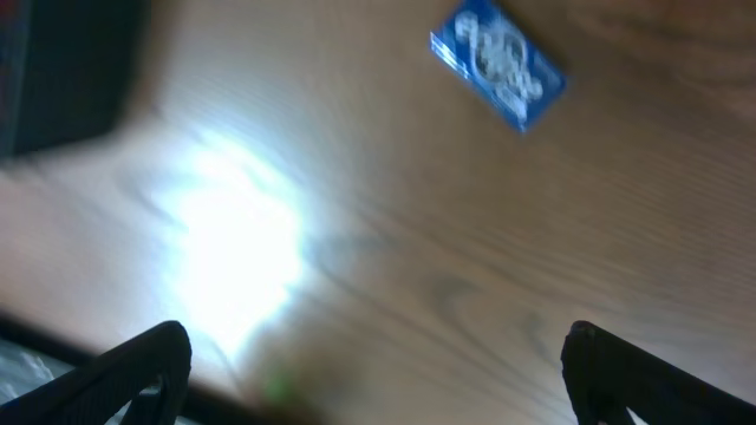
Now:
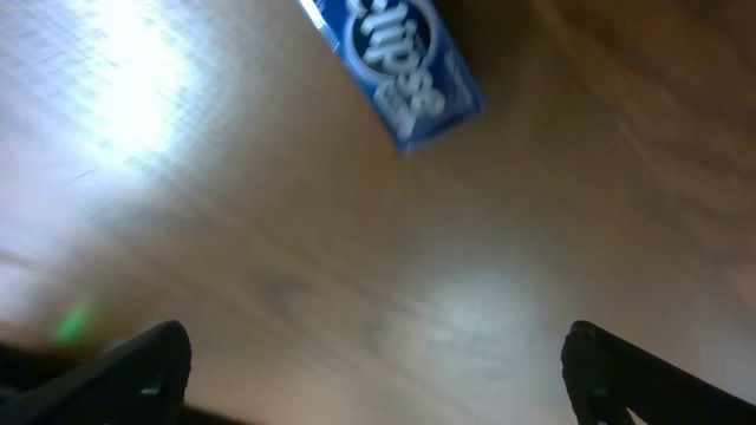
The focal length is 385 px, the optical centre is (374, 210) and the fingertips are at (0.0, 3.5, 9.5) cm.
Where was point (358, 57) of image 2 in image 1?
[482, 75]
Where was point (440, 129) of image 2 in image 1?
[543, 107]
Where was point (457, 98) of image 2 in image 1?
[549, 82]
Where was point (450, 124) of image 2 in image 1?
[549, 101]
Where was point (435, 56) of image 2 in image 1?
[527, 59]
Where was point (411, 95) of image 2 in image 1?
[519, 88]
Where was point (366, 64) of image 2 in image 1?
[487, 78]
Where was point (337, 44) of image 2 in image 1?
[466, 72]
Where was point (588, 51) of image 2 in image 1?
[627, 36]
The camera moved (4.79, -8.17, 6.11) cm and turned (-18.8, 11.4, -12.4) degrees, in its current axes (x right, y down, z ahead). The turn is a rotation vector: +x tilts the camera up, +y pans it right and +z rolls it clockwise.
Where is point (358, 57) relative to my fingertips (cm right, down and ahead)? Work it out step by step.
In image 1: (482, 75)
Lens distortion: small
With the camera's turn undone = (482, 75) rotated by (18.8, -11.4, 12.4) degrees = (459, -56)
Disparity in y = -56 - 57 = -113 px
Pixels from centre = -56 - 210 = -266 px
Depth = (focal length * move down - pixels from centre * move ahead) / disparity = (385 * (-8.17) - (-266) * 6.11) / (-113) = (-3145.45 - (-1625.26)) / (-113) = -1520.19 / (-113) = 13.5 cm
Right of the camera = (x - centre x) * depth / focal length = (358 - 374) * 13.5 / 385 = -0.6 cm
Down from the camera = (y - centre y) * depth / focal length = (57 - 210) * 13.5 / 385 = -5.4 cm
From the fingertips = (right, down, depth) - fingertips = (-0.6, -5.4, 13.5) - (0.0, 3.5, 9.5) = (-0.6, -8.9, 4.0) cm
Between the fingers? no
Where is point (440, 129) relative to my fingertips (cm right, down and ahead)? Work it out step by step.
In image 1: (543, 107)
Lens distortion: small
With the camera's turn undone = (543, 107) rotated by (18.8, -11.4, 12.4) degrees = (507, 4)
Disparity in y = 4 - 129 = -125 px
Pixels from centre = 4 - 210 = -206 px
Depth = (focal length * move down - pixels from centre * move ahead) / disparity = (385 * (-8.17) - (-206) * 6.11) / (-125) = (-3145.45 - (-1258.66)) / (-125) = -1886.79 / (-125) = 15.1 cm
Right of the camera = (x - centre x) * depth / focal length = (440 - 374) * 15.1 / 385 = 2.6 cm
Down from the camera = (y - centre y) * depth / focal length = (129 - 210) * 15.1 / 385 = -3.2 cm
From the fingertips = (right, down, depth) - fingertips = (2.6, -3.2, 15.1) - (0.0, 3.5, 9.5) = (2.6, -6.7, 5.6) cm
Between the fingers? no
